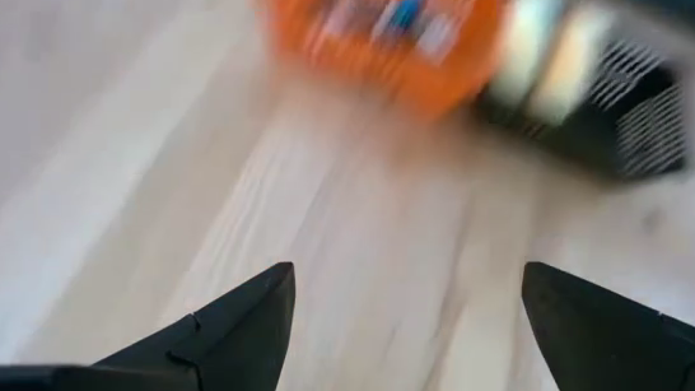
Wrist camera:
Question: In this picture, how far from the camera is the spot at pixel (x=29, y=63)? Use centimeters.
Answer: 26.5 centimeters.

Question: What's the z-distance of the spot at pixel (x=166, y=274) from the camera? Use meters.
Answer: 0.225 meters.

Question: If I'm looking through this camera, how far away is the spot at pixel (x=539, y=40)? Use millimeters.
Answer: 268 millimeters.

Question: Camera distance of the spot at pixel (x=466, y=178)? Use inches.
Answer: 11.6 inches.

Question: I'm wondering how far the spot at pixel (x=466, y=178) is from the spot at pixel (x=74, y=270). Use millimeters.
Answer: 244 millimeters.

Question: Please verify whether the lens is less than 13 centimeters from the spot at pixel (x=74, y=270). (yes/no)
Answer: No.

